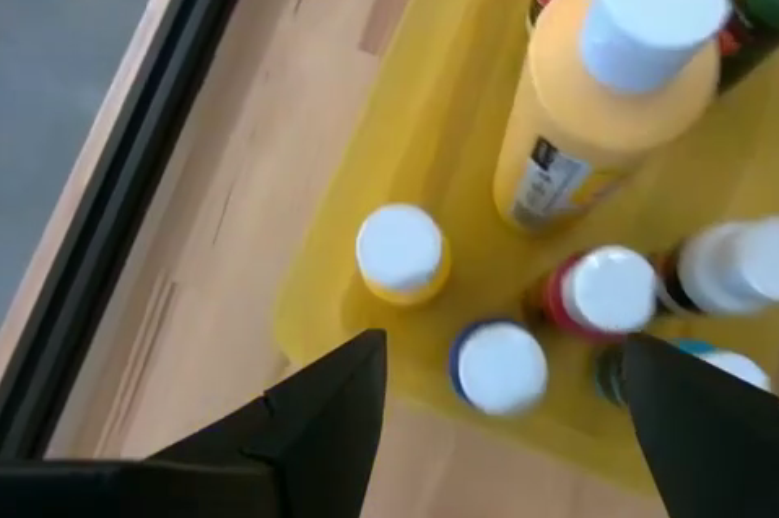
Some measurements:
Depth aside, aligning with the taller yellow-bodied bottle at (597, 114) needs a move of 2.3cm right and 4.8cm up.
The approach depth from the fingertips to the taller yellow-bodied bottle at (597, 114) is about 3.9cm.
